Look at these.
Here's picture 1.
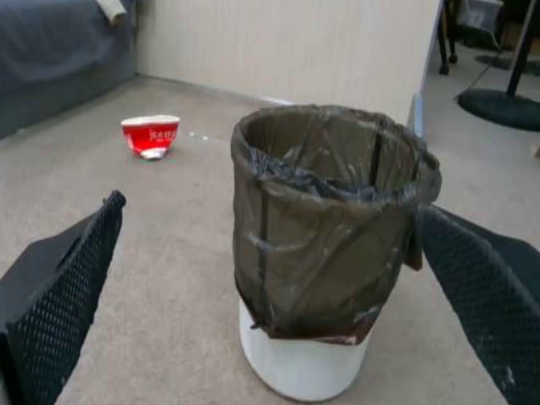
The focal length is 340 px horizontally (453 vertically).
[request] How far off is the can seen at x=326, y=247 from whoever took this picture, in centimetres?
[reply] 35.2
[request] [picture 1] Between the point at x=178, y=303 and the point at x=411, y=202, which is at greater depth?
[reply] point at x=178, y=303
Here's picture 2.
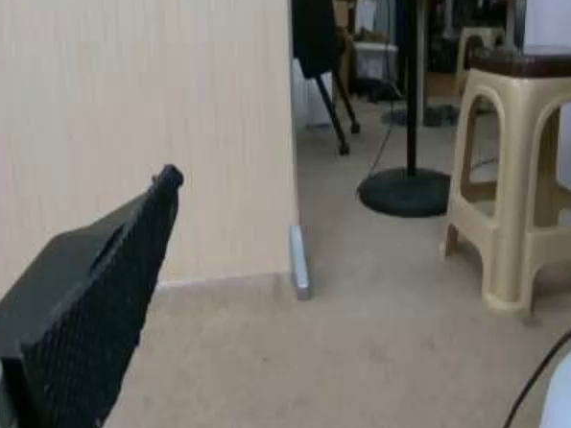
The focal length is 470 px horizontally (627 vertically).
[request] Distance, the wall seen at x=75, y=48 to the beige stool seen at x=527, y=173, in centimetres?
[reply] 104.8
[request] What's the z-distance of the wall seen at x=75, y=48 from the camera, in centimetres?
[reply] 112.2
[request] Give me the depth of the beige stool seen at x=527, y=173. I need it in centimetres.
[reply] 99.0
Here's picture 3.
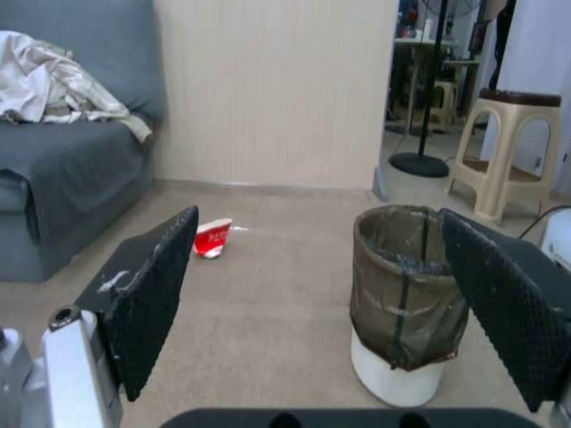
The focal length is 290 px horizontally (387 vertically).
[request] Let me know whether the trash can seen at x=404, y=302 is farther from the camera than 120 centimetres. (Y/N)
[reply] N
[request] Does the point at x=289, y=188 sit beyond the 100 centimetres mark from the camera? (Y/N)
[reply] Y
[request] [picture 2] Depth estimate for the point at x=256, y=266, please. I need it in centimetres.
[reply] 126.2
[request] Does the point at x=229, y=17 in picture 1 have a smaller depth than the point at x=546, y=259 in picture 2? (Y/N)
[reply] N
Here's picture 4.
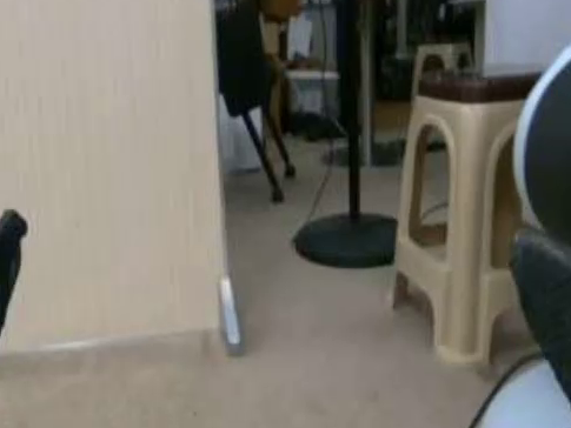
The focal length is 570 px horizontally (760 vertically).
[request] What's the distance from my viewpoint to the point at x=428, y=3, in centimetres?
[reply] 442.6
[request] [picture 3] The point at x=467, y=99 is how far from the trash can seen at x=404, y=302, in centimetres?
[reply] 412.4
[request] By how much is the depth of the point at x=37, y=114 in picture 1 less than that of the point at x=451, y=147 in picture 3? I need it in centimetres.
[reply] 152.2
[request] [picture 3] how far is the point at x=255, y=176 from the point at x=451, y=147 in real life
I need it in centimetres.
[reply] 193.9
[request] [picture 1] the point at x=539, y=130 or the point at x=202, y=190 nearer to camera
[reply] point at x=202, y=190
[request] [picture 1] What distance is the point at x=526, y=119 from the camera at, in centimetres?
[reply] 150.4
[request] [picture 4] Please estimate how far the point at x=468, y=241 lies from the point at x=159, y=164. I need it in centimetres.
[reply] 67.9
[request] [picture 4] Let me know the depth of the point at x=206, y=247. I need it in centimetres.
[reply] 135.7
